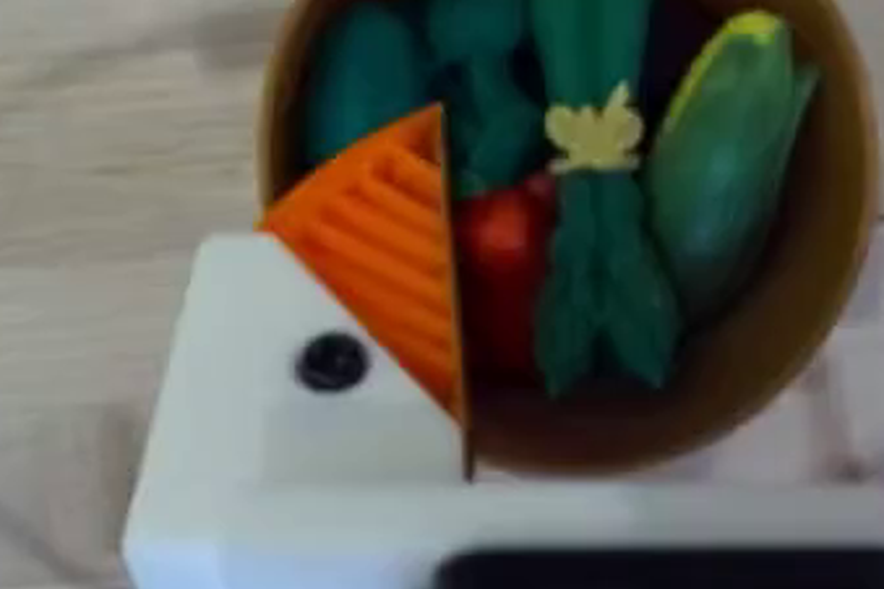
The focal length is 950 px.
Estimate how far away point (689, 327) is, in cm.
24.1
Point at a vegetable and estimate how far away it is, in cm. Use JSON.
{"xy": [718, 157], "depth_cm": 21.8}
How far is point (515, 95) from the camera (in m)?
0.243
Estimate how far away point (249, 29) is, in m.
0.312
